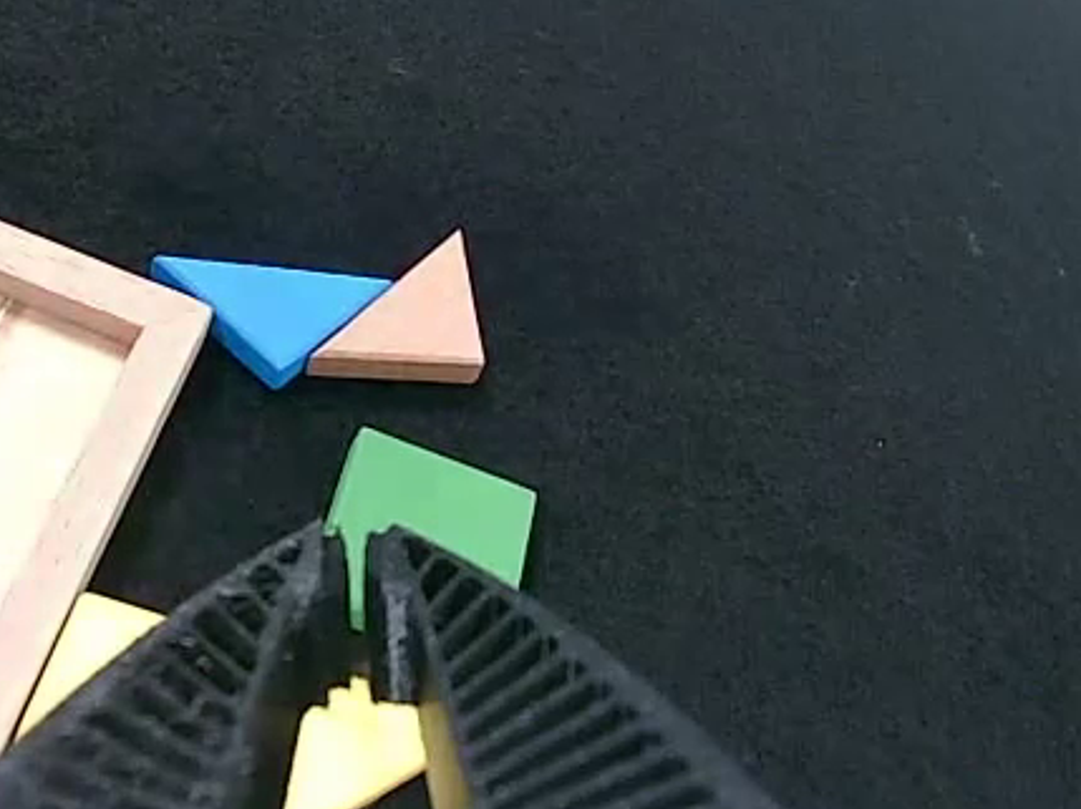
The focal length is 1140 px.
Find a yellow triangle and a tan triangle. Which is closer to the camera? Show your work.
Yellow triangle: pixel (341, 757), depth: about 17.8 cm
Tan triangle: pixel (414, 333), depth: about 21.5 cm
Comparison: 17.8 < 21.5
Closer to the camera: yellow triangle
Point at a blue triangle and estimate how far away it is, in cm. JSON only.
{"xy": [260, 306], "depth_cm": 20.9}
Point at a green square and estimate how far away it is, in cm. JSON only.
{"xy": [442, 502], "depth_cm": 19.6}
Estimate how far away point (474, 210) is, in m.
0.245
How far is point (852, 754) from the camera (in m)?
0.205
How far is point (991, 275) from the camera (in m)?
0.282
